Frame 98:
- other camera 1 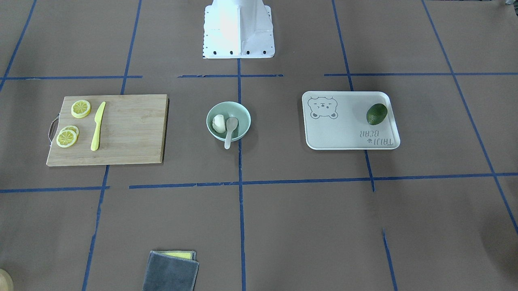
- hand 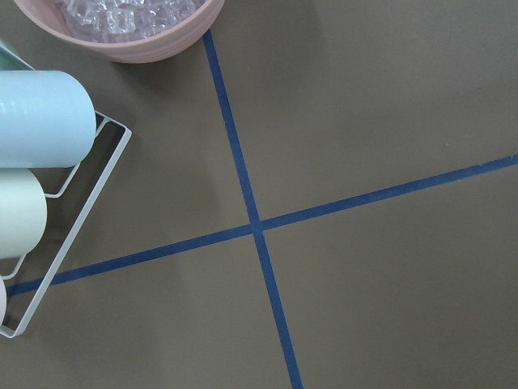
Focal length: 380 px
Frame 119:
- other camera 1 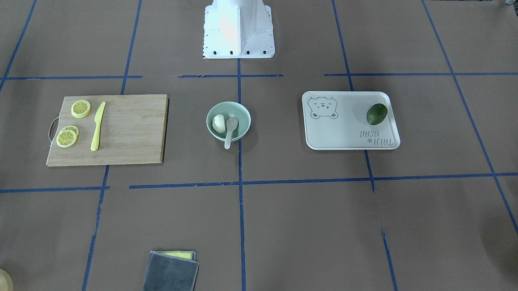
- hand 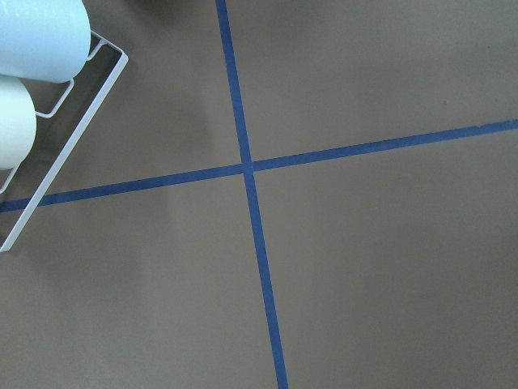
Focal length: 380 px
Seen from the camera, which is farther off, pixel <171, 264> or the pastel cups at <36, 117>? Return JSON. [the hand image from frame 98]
{"answer": "pixel <171, 264>"}
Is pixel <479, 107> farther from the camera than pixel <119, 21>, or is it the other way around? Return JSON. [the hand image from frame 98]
{"answer": "pixel <479, 107>"}
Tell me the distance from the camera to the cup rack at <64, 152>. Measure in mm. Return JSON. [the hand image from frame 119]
{"answer_mm": 363}
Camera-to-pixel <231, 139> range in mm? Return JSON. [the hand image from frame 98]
{"answer_mm": 382}
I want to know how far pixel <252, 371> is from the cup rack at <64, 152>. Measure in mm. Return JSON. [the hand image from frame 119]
{"answer_mm": 280}
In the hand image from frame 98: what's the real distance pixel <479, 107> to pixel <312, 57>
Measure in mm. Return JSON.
{"answer_mm": 179}
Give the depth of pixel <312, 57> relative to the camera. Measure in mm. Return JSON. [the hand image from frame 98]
{"answer_mm": 391}
